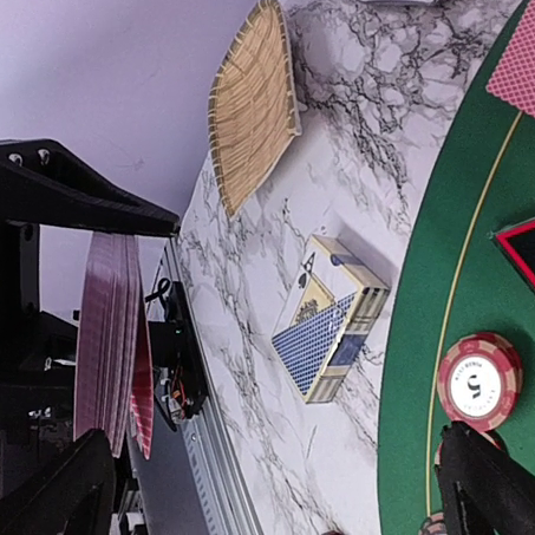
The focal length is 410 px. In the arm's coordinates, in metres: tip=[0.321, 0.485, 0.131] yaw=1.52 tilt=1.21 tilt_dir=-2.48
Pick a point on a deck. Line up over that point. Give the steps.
Deck: at (108, 341)
Where the gripper would land: (488, 414)
Error right in the image ≈ -0.015 m
Error up in the image ≈ 0.028 m
Image right, in the arm's axes = (cos(yaw), sin(yaw)) = (cos(1.52), sin(1.52)) = (0.051, 0.999)
Image up, in the arm's axes = (-sin(yaw), cos(yaw)) = (-0.999, 0.051)
Move = error right · image right + error up · image up = -0.015 · (0.051, 0.999) + 0.028 · (-0.999, 0.051) = (-0.029, -0.014) m
Target = tip + move = (0.321, 0.485) + (-0.029, -0.014) = (0.292, 0.471) m
Length of the move = √((-0.029)² + (-0.014)²) = 0.032 m
Already lined up (within 0.02 m)? 0.032 ≥ 0.02, so no
